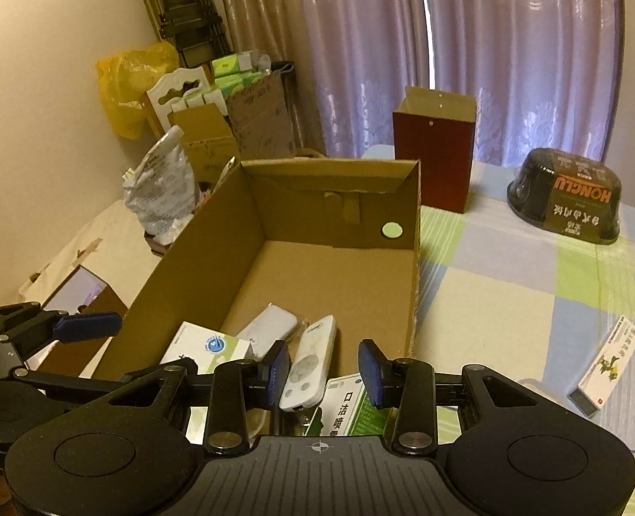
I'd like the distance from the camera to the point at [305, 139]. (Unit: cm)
176.2cm.
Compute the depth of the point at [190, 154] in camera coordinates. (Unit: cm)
105.6cm.
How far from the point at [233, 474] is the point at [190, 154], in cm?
117.4cm.
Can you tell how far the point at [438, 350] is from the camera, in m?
0.303m.
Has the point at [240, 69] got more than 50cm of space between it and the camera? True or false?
True.
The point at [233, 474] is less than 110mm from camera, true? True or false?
True.
